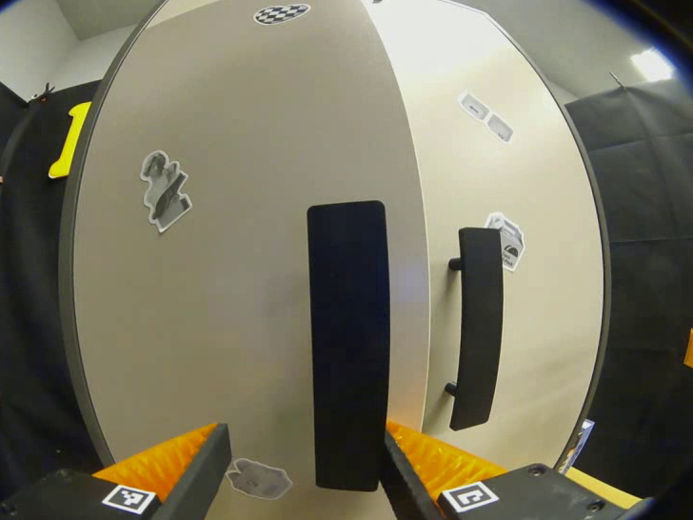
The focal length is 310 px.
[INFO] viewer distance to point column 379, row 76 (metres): 0.144
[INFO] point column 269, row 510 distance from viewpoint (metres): 0.126
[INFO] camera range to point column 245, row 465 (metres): 0.129
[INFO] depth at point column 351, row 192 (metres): 0.139
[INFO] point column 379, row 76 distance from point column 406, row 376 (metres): 0.179
